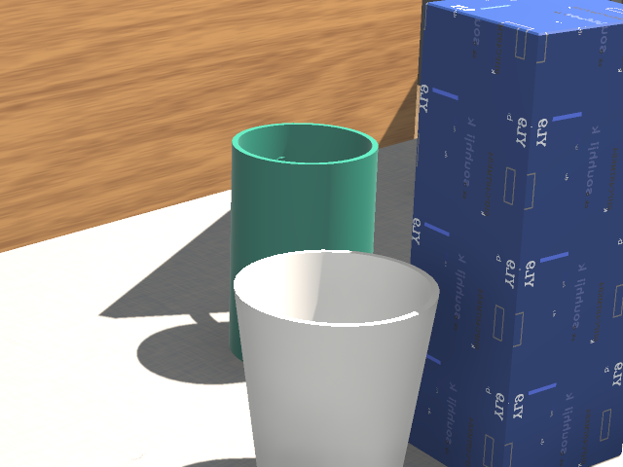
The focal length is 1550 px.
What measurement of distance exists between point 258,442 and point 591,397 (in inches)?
6.05

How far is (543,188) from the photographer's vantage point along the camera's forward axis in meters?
0.639

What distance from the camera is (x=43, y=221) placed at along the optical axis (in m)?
1.225

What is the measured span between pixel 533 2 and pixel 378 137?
2.712ft

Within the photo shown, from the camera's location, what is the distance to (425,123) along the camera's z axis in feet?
2.222

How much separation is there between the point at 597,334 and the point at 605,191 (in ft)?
0.221

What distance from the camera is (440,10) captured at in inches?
25.83

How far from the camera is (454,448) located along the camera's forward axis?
27.62 inches

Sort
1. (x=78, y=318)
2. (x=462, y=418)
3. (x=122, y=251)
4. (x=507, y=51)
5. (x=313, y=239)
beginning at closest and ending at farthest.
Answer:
(x=507, y=51) < (x=462, y=418) < (x=313, y=239) < (x=78, y=318) < (x=122, y=251)

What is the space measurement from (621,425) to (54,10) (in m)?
0.628

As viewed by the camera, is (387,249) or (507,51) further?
(387,249)

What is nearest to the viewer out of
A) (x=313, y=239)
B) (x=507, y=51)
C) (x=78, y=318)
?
(x=507, y=51)

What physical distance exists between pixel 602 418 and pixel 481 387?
0.067 m

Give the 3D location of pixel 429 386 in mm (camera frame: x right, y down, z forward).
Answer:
(54, 70, 708)

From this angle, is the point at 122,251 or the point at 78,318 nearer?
the point at 78,318

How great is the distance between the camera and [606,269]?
0.678 metres

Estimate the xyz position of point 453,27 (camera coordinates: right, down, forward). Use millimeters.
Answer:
(59, -86, 652)

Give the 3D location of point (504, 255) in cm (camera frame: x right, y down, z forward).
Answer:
(8.1, 0.9, 65.0)

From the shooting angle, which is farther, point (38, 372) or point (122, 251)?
point (122, 251)

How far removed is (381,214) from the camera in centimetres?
103.9

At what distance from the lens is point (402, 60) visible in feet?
4.897

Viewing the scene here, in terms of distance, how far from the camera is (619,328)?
0.696 m

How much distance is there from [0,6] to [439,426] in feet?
1.907
